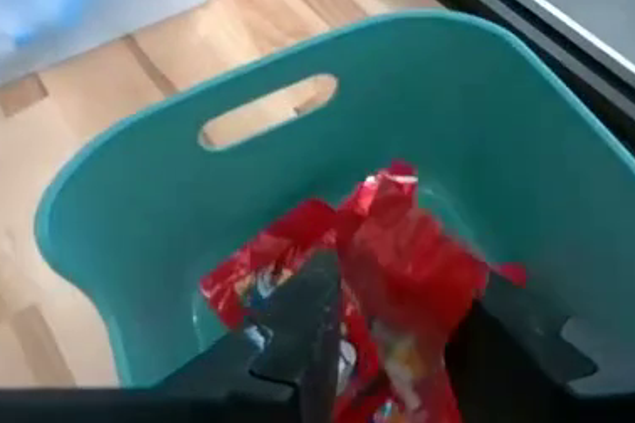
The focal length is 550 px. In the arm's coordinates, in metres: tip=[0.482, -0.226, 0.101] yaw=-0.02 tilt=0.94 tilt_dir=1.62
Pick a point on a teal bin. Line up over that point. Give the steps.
Teal bin: pixel (603, 272)
Spot straight below the gripper: (401, 277)
Error right in the image ≈ 0.060 m
Error up in the image ≈ 0.022 m
Image right, in the arm's axes = (cos(yaw), sin(yaw)) = (cos(-0.02), sin(-0.02)) = (1.000, -0.020)
Image up, in the arm's axes = (-sin(yaw), cos(yaw)) = (0.020, 1.000)
Move = error right × image right + error up × image up = 0.060 × (1.000, -0.020) + 0.022 × (0.020, 1.000) = (0.060, 0.021) m
Goal = tip + move = (0.482, -0.226) + (0.060, 0.021) = (0.542, -0.205) m
Distance to move = √(0.060² + 0.021²) = 0.064 m
Lined up already (within 0.02 m)? 0.064 ≥ 0.02, so no
